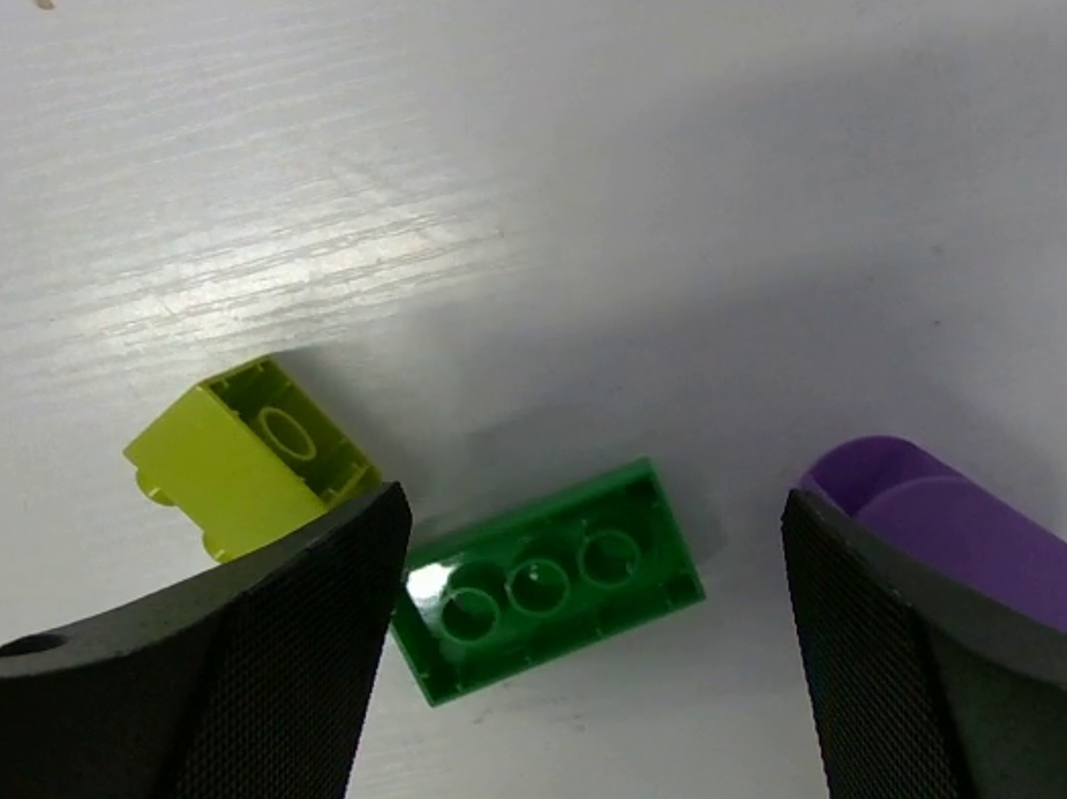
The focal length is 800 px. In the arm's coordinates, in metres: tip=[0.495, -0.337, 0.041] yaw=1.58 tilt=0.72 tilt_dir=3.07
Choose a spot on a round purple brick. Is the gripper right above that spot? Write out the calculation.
Round purple brick: pixel (962, 533)
Where the gripper would land: (589, 480)
Offset right in the image ~ 0.067 m
Offset up in the image ~ -0.004 m
Image right, in the arm's axes = (cos(yaw), sin(yaw)) = (cos(1.58), sin(1.58)) = (-0.009, 1.000)
Image up, in the arm's axes = (-sin(yaw), cos(yaw)) = (-1.000, -0.009)
Move = offset right * image right + offset up * image up = 0.067 * (-0.009, 1.000) + (-0.004) * (-1.000, -0.009) = (0.003, 0.067) m
Goal = tip + move = (0.495, -0.337) + (0.003, 0.067) = (0.498, -0.270) m
Length of the move = sqrt(0.003**2 + 0.067**2) = 0.067 m
Lined up (within 0.02 m)? 0.067 >= 0.02, so no
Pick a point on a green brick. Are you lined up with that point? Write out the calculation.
Green brick: pixel (549, 580)
Where the gripper would land: (589, 480)
Offset right in the image ~ -0.008 m
Offset up in the image ~ -0.022 m
Image right, in the arm's axes = (cos(yaw), sin(yaw)) = (cos(1.58), sin(1.58)) = (-0.009, 1.000)
Image up, in the arm's axes = (-sin(yaw), cos(yaw)) = (-1.000, -0.009)
Move = offset right * image right + offset up * image up = -0.008 * (-0.009, 1.000) + (-0.022) * (-1.000, -0.009) = (0.022, -0.008) m
Goal = tip + move = (0.495, -0.337) + (0.022, -0.008) = (0.517, -0.345) m
Length of the move = sqrt(0.022**2 + (-0.008)**2) = 0.023 m
Lined up (within 0.02 m)? 0.023 >= 0.02, so no
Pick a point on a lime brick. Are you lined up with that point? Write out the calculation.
Lime brick: pixel (250, 450)
Where the gripper would land: (589, 480)
Offset right in the image ~ -0.059 m
Offset up in the image ~ 0.012 m
Image right, in the arm's axes = (cos(yaw), sin(yaw)) = (cos(1.58), sin(1.58)) = (-0.009, 1.000)
Image up, in the arm's axes = (-sin(yaw), cos(yaw)) = (-1.000, -0.009)
Move = offset right * image right + offset up * image up = -0.059 * (-0.009, 1.000) + 0.012 * (-1.000, -0.009) = (-0.011, -0.059) m
Goal = tip + move = (0.495, -0.337) + (-0.011, -0.059) = (0.484, -0.396) m
Length of the move = sqrt((-0.011)**2 + (-0.059)**2) = 0.060 m
Lined up (within 0.02 m)? 0.060 >= 0.02, so no
